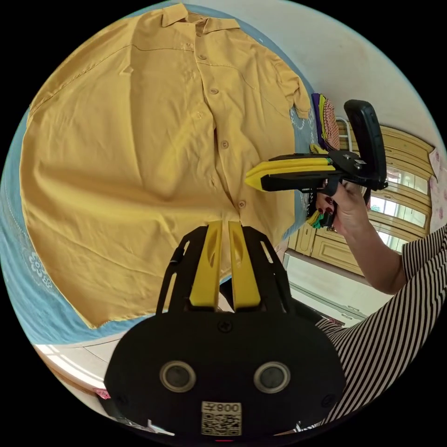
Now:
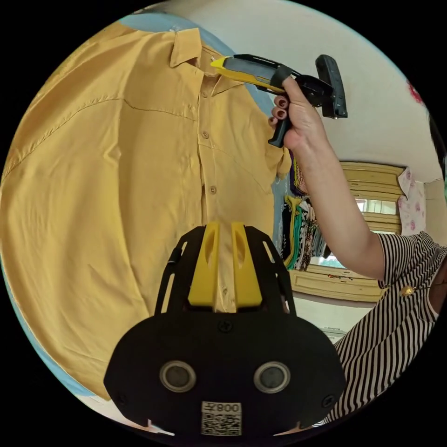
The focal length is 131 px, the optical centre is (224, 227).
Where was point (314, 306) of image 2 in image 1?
[338, 279]
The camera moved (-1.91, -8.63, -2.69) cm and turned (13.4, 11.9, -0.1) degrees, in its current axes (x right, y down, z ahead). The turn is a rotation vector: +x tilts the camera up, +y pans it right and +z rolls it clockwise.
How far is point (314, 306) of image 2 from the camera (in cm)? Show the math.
Same point in image 1: (338, 279)
Lens distortion: too large to triangulate
Estimated depth: about 126.2 cm
